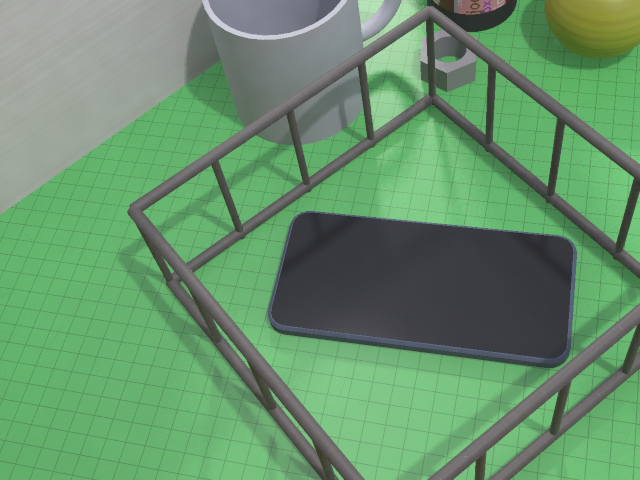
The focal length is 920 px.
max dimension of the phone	6 inches
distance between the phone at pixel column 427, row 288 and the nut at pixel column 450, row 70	5 inches
